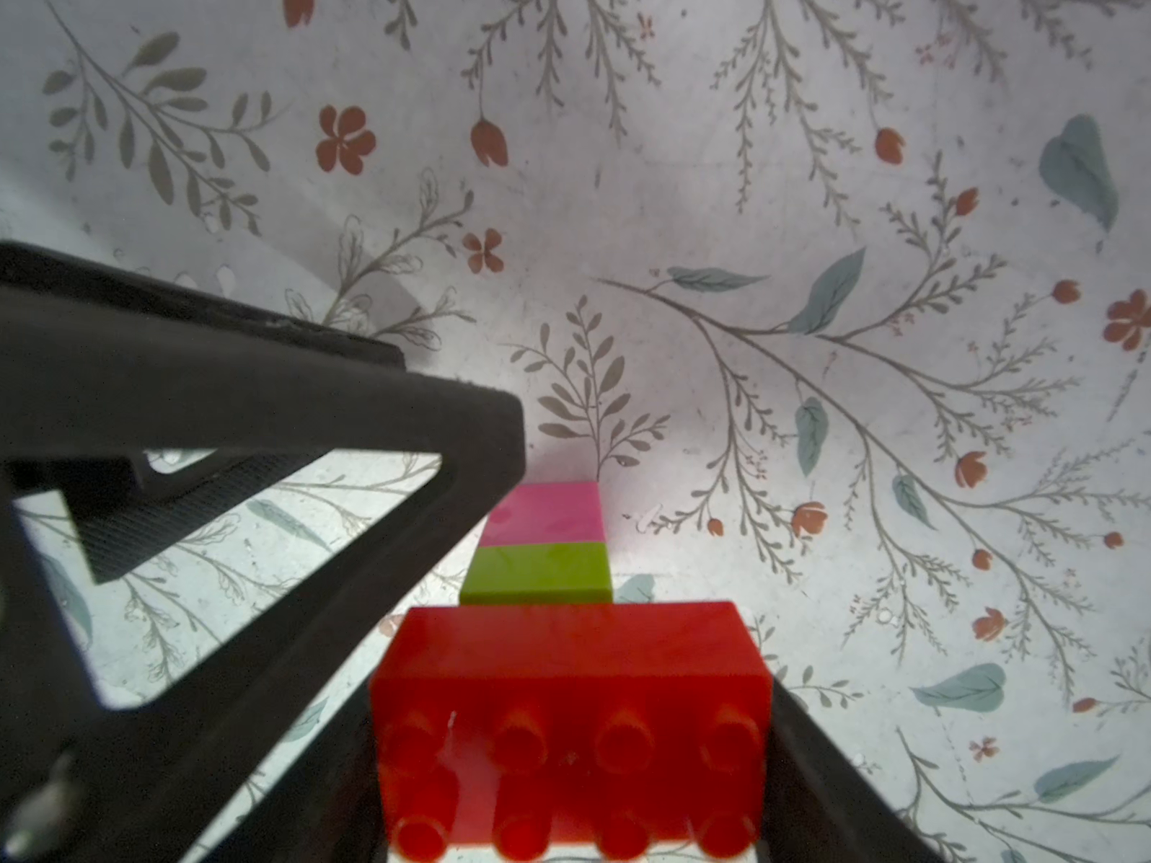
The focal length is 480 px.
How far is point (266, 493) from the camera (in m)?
0.154
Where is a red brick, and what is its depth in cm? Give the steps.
Pixel: (570, 745)
Opposite edges: (378, 733), (768, 729)
Size in the image = √((768 − 378)² + (733 − 729)²) = 390 px
Physical size ≈ 5.8 cm
Distance = focal length × physical size / size in the image = 480 × 5.8 / 390 = 7.1 cm
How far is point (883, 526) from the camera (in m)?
0.160
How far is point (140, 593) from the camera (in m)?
0.160
